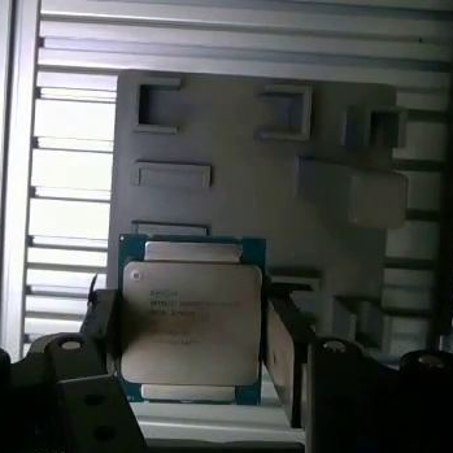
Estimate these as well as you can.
Prompt: Let's figure out how wide the cpu is.
A. 7.6 cm
B. 4.3 cm
Response: B

Prompt: Which is closer to where the photo was taken from, the cpu or the grey tray?
A. the cpu
B. the grey tray
Response: A

